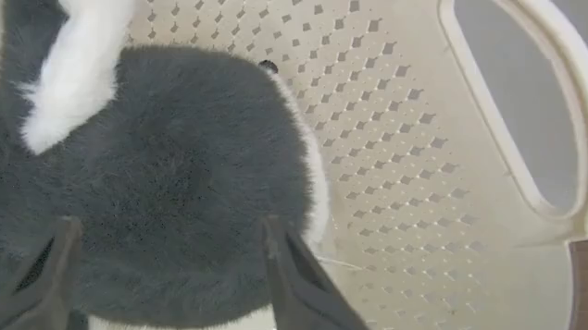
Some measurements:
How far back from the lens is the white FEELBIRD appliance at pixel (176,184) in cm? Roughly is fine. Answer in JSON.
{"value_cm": null}
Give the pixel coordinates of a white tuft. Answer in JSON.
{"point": [79, 38]}
